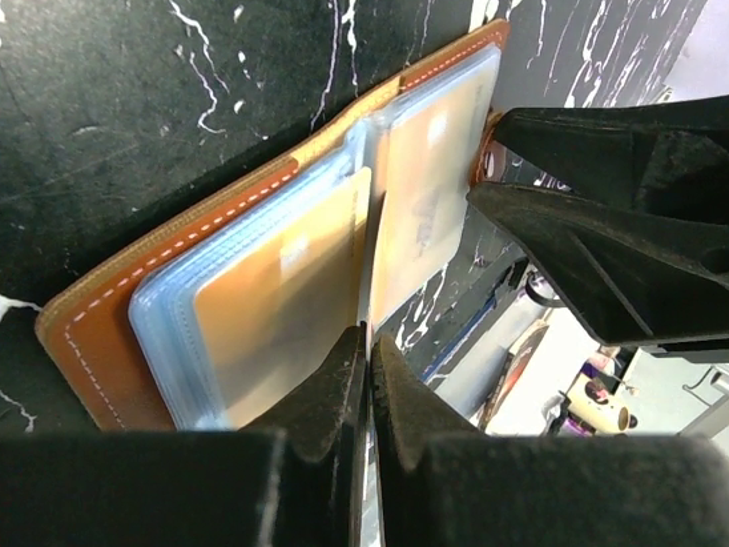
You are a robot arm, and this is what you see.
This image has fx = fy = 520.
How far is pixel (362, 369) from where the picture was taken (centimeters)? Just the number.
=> 12
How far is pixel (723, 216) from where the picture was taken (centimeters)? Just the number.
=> 18
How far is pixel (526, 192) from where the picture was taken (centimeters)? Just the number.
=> 17
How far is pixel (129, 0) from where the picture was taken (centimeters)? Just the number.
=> 7
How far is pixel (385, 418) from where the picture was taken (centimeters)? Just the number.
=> 9
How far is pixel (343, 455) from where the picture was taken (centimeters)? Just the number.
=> 7
